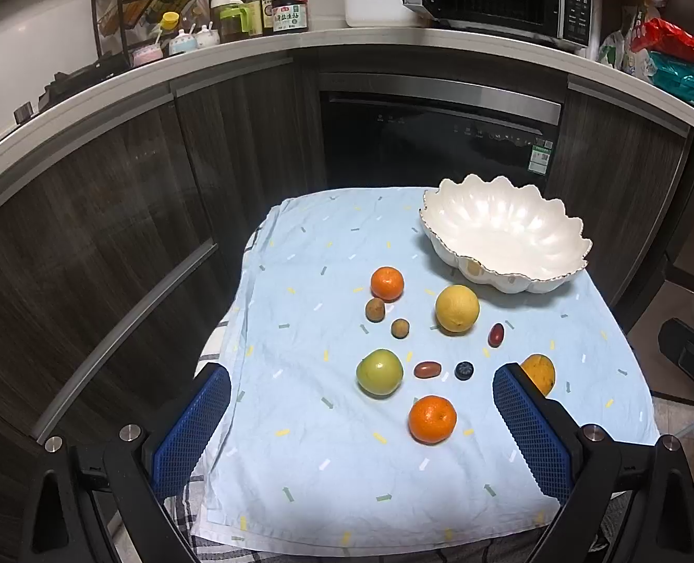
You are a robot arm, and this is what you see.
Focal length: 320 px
[request] What is the direct line distance between pixel 531,203 and pixel 258,84?
1: 31 cm
2: 62 cm
3: 16 cm
[reply] 2
[request] Depth check: is pixel 183,127 in front of pixel 173,269 from the camera's point of view?
1: Yes
2: No
[reply] 1
[request] Do you think pixel 191,71 or pixel 531,203 is closer to the camera?
1: pixel 531,203
2: pixel 191,71
[reply] 2
